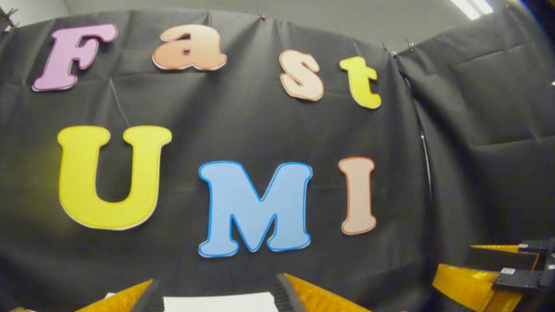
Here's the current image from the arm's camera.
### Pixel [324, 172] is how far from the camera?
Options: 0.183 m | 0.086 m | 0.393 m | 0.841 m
0.841 m

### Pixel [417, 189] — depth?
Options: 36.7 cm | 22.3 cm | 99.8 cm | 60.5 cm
99.8 cm

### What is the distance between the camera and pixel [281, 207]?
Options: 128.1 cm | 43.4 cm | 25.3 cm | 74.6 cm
74.6 cm

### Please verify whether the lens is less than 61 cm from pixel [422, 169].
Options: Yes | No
No

